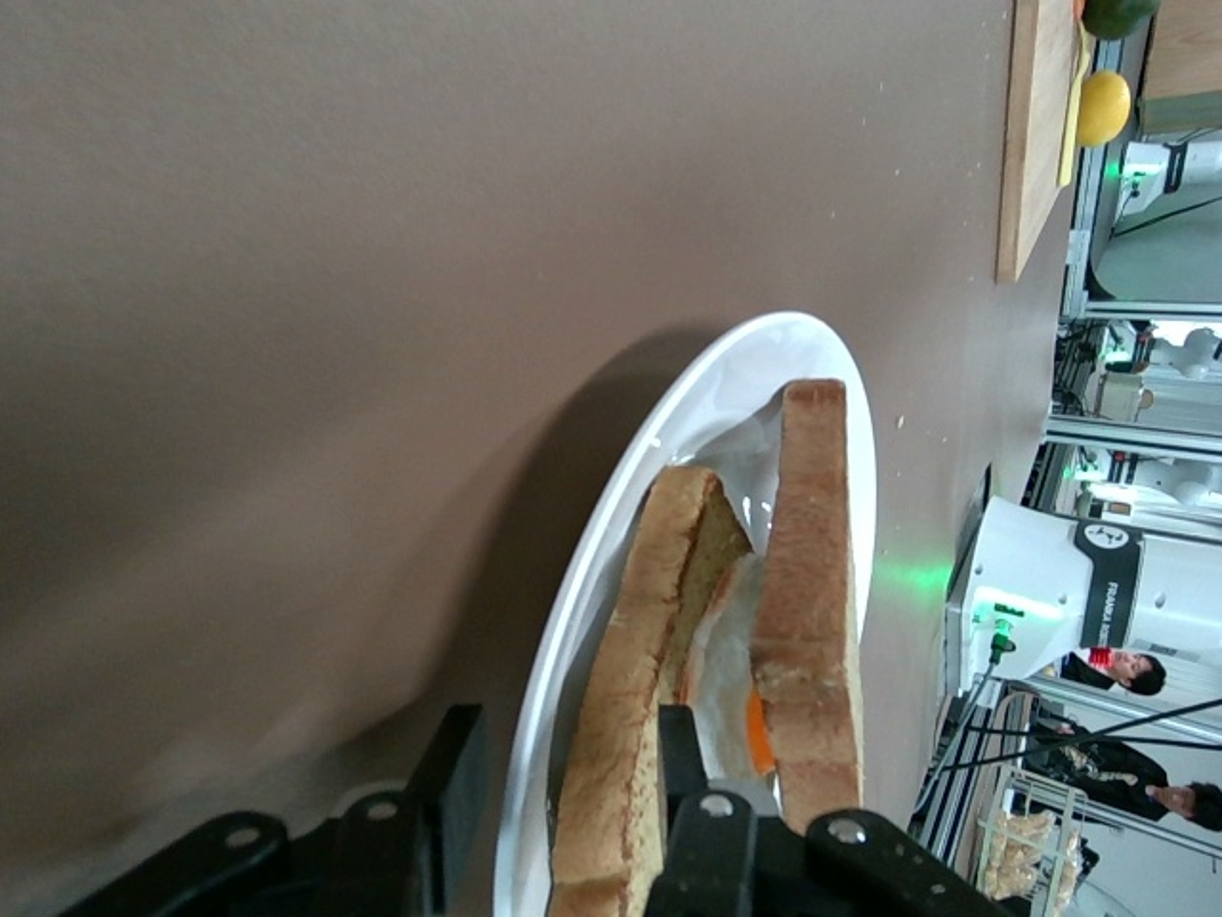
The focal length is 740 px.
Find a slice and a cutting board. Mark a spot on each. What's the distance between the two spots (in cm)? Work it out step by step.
Slice: pixel (804, 644), depth ≈ 15.1 cm
Cutting board: pixel (1041, 52), depth ≈ 60.5 cm
Difference across the image ≈ 49.1 cm
Depth difference = 60.5 - 15.1 = 45.4 cm
Straight-line distance = √(difference across the image² + depth difference²) = √(49.1² + 45.4²) = 66.9 cm
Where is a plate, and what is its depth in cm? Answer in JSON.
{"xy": [718, 415], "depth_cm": 21.5}
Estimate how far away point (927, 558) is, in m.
0.607
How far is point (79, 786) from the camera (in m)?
0.104
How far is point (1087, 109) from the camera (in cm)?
85.2
